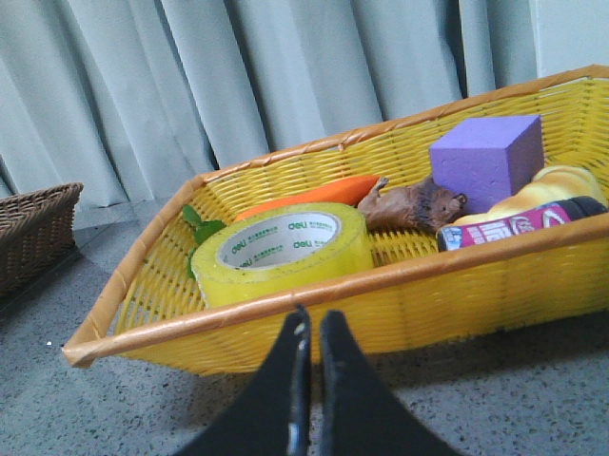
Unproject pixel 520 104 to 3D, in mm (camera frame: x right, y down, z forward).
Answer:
(189, -102, 419)

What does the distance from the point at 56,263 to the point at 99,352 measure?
37.2cm

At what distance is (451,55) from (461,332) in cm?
44.1

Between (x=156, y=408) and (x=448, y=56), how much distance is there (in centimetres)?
50.9

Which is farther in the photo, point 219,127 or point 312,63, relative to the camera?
point 219,127

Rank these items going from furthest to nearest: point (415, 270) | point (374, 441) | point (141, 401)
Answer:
point (141, 401) > point (415, 270) > point (374, 441)

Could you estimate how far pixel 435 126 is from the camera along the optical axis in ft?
1.420

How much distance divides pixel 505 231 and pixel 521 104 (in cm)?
23.1

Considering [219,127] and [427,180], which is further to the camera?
[219,127]

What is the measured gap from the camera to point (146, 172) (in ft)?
2.234

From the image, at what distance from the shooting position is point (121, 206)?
2.327 ft

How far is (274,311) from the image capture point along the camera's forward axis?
204 mm

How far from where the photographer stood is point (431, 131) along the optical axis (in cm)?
43.4

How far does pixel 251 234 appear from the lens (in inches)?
12.96

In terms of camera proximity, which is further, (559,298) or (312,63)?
(312,63)

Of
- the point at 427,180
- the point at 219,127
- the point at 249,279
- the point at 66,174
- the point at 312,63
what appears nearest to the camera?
the point at 249,279

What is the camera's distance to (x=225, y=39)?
1.973 feet

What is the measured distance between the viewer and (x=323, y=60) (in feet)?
1.943

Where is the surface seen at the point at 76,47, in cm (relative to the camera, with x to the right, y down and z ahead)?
(-32.8, -24.3, 66.6)

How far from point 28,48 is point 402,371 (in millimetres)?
670

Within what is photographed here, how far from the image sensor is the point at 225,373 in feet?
0.904

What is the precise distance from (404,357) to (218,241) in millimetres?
142

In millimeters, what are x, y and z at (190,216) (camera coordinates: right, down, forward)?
(-100, -2, 398)
